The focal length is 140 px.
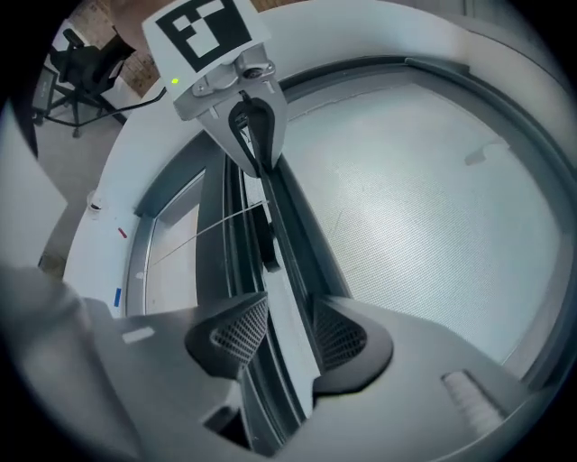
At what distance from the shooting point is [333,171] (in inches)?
9.22

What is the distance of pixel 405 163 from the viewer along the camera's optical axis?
0.187 m

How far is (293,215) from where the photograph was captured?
132mm

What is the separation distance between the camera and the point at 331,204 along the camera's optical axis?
21.1cm

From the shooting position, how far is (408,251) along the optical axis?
0.475 feet

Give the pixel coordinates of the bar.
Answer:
(288, 317)

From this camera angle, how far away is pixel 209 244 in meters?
0.157

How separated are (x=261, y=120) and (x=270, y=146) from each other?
0.125 feet

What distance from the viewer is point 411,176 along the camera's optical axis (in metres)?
0.175

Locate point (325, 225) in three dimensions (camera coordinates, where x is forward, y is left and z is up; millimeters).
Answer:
(202, -51, 1)

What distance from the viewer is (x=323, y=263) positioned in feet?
0.378

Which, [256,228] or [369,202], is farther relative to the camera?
[369,202]

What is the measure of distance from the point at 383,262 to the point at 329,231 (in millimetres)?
86

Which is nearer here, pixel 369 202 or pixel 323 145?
pixel 369 202

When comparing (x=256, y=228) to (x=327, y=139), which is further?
(x=327, y=139)

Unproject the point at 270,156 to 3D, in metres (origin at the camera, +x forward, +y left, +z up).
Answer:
(0.157, 0.025, 0.086)

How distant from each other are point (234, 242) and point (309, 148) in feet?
0.852

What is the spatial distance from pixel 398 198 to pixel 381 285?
132mm
